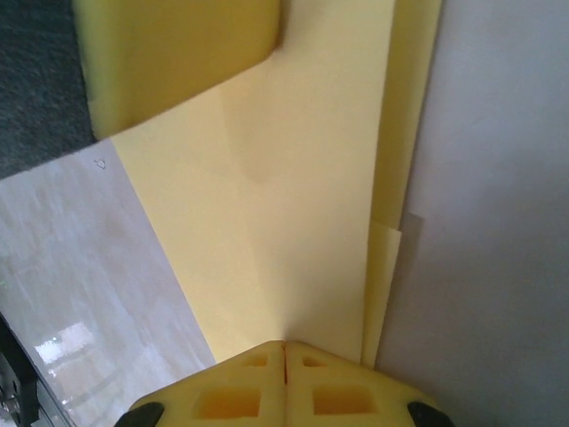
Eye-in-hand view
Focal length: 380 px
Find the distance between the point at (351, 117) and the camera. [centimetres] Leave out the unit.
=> 7.1
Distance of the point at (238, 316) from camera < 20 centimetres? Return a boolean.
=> True
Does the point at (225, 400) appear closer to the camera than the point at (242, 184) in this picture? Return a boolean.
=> True
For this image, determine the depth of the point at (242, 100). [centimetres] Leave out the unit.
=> 8.6
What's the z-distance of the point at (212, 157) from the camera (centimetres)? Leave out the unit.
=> 9.7
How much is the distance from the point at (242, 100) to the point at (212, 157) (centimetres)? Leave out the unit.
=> 1.8
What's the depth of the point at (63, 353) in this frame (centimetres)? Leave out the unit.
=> 20.6
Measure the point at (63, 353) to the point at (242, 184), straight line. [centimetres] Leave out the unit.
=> 17.9
